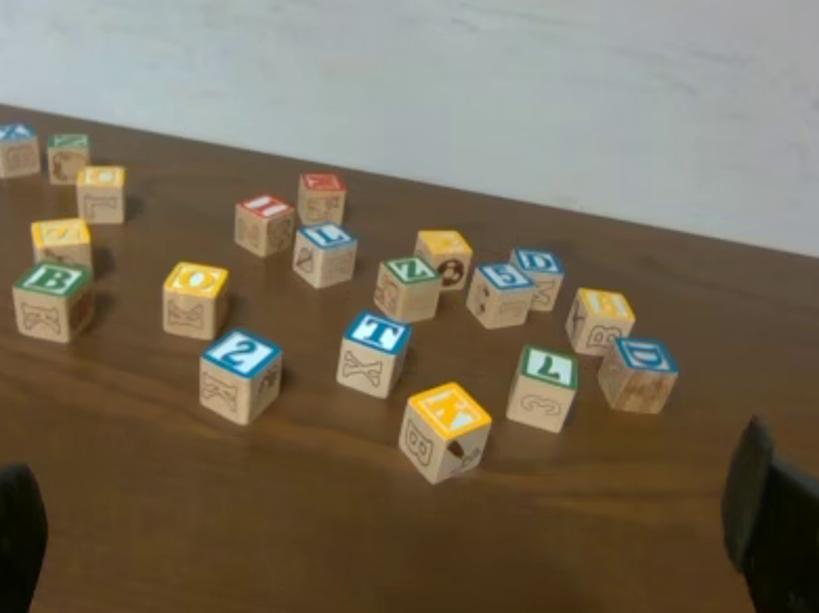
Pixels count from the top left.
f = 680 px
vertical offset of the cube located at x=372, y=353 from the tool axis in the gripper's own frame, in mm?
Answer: Down by 110 mm.
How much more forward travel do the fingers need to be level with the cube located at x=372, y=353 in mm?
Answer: Around 230 mm.
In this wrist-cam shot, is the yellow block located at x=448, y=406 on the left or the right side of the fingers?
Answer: Right.
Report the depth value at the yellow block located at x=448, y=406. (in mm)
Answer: Around 315 mm.
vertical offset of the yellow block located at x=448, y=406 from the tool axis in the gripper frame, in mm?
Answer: Down by 114 mm.
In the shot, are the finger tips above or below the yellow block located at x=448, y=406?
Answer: Below.
